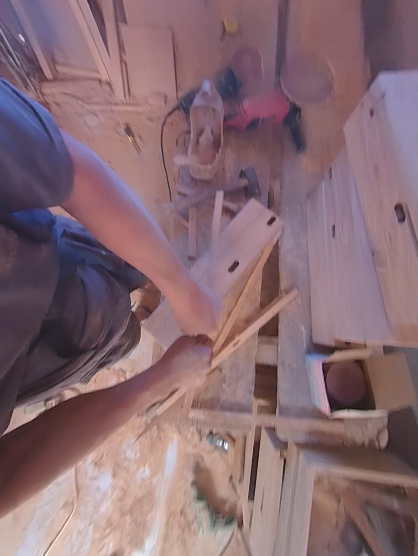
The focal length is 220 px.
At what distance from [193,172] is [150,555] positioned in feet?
5.719

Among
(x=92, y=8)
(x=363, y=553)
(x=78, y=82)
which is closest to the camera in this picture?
(x=363, y=553)

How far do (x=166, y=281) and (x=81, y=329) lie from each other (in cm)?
14.3

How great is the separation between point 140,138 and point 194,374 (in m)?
1.891

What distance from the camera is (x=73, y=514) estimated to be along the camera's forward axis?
3.659 ft

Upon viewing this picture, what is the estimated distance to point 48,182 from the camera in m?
0.201

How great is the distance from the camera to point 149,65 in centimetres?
158.3

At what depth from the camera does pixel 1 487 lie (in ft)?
0.841

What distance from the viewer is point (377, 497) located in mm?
569

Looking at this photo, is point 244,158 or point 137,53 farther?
point 137,53

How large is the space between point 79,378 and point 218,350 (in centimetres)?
35.4

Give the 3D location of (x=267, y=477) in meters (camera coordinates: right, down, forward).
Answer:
(0.182, 0.628, 0.677)

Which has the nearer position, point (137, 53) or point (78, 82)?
point (137, 53)

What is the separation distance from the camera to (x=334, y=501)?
1.934 feet

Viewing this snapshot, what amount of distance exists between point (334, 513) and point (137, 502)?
3.351 ft

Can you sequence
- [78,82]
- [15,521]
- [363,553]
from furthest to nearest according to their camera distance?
[78,82] > [15,521] > [363,553]

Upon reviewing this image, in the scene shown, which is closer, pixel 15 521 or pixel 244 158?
pixel 244 158

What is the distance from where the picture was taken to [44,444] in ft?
0.976

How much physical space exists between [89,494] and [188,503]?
0.521 metres

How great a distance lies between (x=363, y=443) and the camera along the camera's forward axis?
571 mm

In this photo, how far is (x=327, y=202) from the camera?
57.8 centimetres

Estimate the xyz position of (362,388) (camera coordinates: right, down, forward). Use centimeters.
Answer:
(34.7, 25.0, 48.6)

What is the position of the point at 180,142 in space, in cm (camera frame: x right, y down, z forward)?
(-10.3, -49.3, 78.4)
